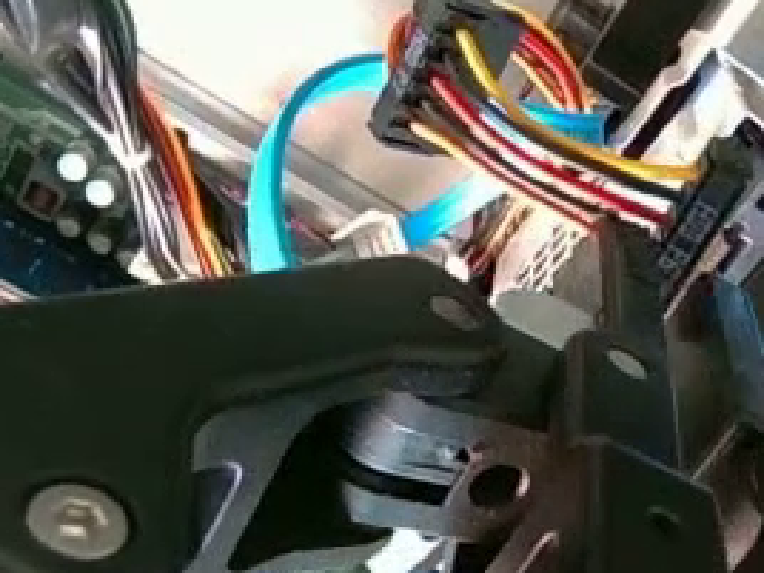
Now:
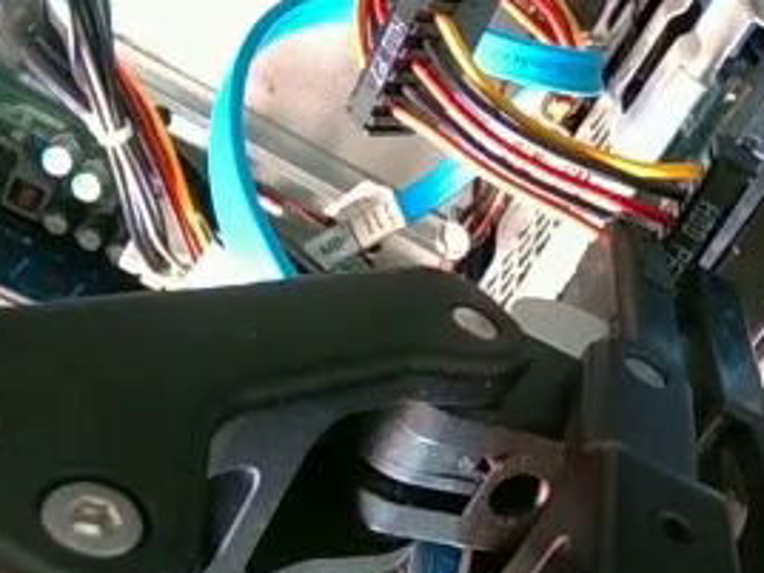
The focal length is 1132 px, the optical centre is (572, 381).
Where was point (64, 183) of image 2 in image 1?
[78, 188]
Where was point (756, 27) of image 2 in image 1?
[749, 120]
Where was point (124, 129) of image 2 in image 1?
[144, 152]
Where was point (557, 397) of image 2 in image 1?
moved
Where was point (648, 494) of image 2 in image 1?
on the gripper
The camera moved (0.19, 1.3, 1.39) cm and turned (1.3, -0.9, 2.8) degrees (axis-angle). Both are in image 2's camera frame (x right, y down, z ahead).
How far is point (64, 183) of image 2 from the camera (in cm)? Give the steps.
Same point in image 1: (78, 188)
Lens distortion: small
Corrected for the turn = (78, 188) rotated by (-1.3, 0.9, -2.8) degrees = (93, 239)
Shift in y = 239 − 183 = 56 px
Pixels from centre = 239 − 381 = -142 px
Depth = (focal length × move down − pixels from centre × move ahead) ÷ shift = (1132 × 1.3 − (-142) × 1.39) ÷ 56 = (1471.6 − (-197.38)) ÷ 56 = 1668.98 ÷ 56 = 29.8 cm
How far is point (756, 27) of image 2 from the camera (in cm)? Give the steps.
Same point in image 1: (749, 120)
Lens distortion: small
Corrected for the turn = (749, 120) rotated by (-1.3, 0.9, -2.8) degrees = (754, 138)
Shift in y = 138 − 27 = 111 px
Pixels from centre = 138 − 381 = -243 px
Depth = (focal length × move down − pixels from centre × move ahead) ÷ shift = (1132 × 1.3 − (-243) × 1.39) ÷ 111 = (1471.6 − (-337.77)) ÷ 111 = 1809.37 ÷ 111 = 16.3 cm
